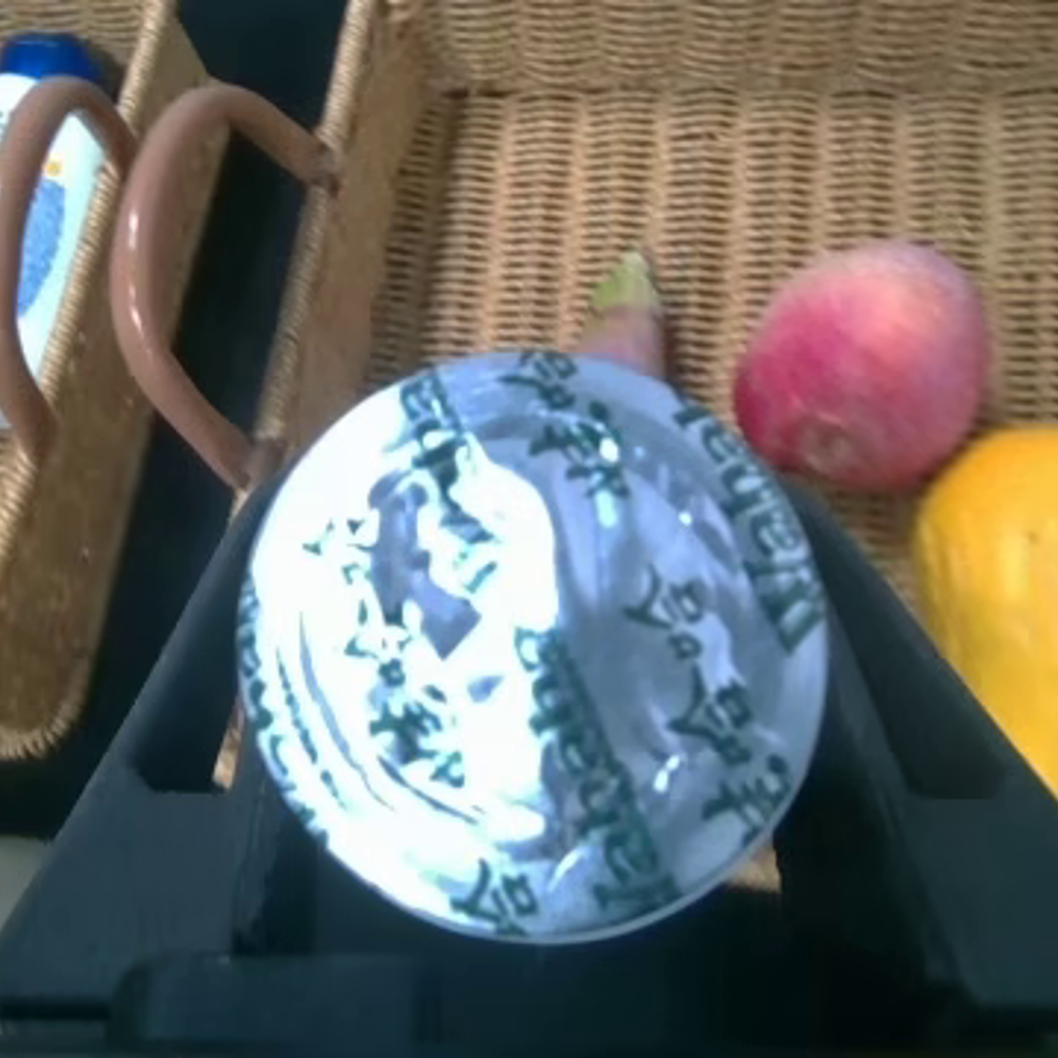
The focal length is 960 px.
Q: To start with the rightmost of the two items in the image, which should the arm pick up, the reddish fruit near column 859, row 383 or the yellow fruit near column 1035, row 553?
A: The yellow fruit
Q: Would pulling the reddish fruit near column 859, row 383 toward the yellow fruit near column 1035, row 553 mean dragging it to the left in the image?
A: No
